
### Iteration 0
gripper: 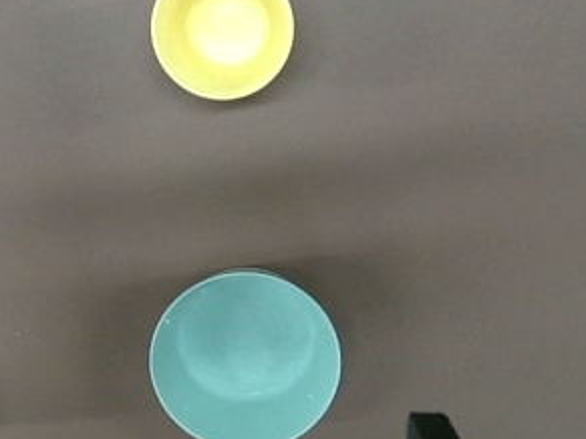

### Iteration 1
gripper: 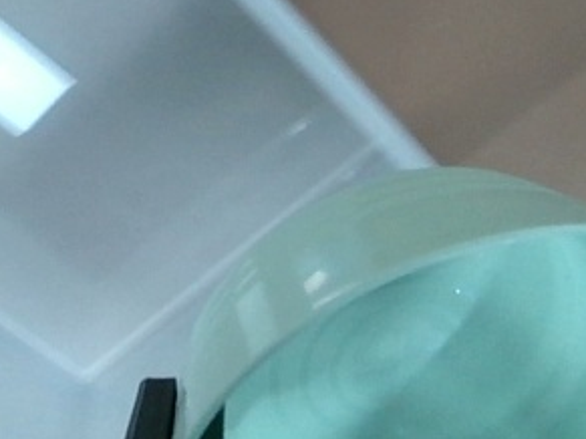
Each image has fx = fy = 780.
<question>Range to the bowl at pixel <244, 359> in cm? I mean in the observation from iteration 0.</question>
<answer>54.9 centimetres</answer>

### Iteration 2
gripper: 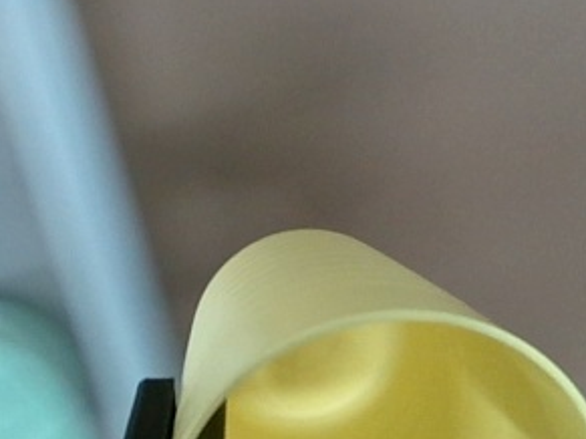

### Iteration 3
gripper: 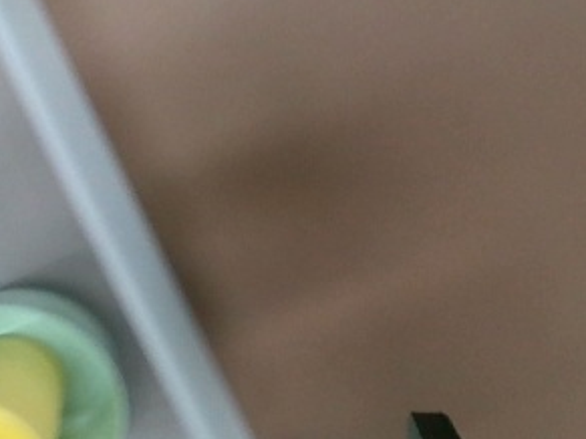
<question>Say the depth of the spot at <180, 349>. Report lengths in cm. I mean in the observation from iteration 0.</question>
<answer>54.2 centimetres</answer>
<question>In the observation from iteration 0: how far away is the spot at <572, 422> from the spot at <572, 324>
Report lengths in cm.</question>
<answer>7.1 centimetres</answer>
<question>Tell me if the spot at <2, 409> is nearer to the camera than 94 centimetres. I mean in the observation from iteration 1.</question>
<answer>yes</answer>
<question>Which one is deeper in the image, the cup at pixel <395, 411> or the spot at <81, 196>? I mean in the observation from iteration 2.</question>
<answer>the spot at <81, 196></answer>
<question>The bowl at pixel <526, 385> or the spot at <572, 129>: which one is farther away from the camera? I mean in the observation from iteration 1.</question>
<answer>the spot at <572, 129></answer>
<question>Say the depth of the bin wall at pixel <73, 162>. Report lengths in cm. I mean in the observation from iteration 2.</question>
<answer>32.7 centimetres</answer>
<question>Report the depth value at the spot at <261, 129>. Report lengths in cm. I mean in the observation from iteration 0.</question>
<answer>50.6 centimetres</answer>
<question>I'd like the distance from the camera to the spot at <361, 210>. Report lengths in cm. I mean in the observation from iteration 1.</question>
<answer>15.2 centimetres</answer>
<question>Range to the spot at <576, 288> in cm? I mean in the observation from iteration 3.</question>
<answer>45.7 centimetres</answer>
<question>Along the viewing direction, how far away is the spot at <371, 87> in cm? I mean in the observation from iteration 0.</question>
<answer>50.2 centimetres</answer>
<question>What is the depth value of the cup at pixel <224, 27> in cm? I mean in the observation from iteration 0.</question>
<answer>48.1 centimetres</answer>
